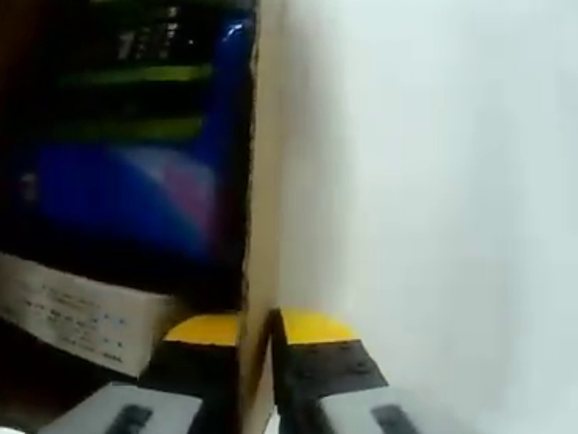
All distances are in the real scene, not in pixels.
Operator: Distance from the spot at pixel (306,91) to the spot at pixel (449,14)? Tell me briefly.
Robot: Approximately 4.4 inches.
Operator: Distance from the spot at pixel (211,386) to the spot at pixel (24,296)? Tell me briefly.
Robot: Approximately 3.2 inches.
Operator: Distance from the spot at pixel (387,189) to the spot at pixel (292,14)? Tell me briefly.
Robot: Approximately 4.7 inches.
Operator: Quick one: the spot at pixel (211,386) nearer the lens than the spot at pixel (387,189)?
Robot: yes
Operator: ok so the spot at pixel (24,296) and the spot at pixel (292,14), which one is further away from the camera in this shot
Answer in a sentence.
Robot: I'd go with the spot at pixel (292,14).
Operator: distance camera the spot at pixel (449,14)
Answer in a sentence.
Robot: I'd say 6.3 inches.
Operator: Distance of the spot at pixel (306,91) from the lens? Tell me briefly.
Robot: Close to 6.3 inches.
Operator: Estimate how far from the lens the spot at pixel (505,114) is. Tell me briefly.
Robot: Estimated at 5.8 inches.
